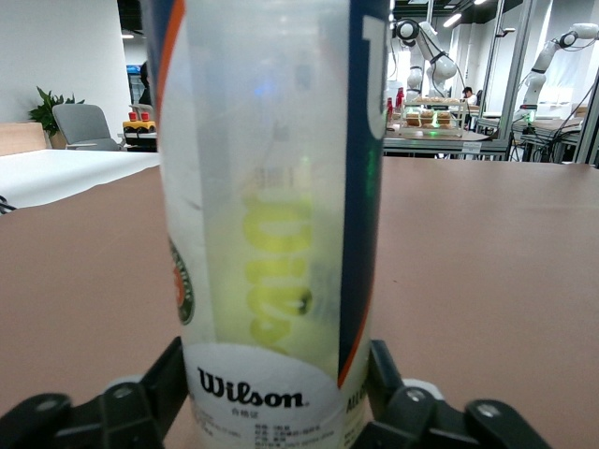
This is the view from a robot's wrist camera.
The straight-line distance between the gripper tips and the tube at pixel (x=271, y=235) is 9.4 cm.
